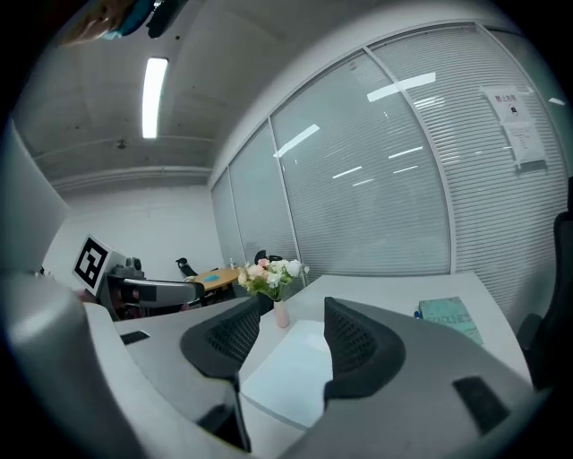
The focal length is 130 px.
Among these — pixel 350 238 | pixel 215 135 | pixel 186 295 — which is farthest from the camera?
pixel 215 135

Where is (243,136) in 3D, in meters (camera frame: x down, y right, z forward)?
(-1.400, -0.669, 1.759)

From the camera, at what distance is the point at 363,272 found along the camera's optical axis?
891 millimetres

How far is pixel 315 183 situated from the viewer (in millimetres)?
1086

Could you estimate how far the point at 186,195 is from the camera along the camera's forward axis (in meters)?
2.88

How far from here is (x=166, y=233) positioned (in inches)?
98.24

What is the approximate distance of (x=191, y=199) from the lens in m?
2.94

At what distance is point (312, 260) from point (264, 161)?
122.9 cm

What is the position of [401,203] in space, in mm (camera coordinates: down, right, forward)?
(-156, 696, 677)

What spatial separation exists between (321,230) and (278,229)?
53.1cm

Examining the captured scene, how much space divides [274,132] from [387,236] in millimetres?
1488

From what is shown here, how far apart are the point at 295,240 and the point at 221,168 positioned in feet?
7.26

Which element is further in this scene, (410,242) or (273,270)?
(410,242)

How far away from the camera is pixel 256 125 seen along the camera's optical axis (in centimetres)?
148.0

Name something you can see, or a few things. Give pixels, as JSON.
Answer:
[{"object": "book", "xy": [291, 373]}]

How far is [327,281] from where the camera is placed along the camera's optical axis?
0.95 m

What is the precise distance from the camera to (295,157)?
1.18 metres

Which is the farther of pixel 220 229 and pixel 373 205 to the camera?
pixel 220 229
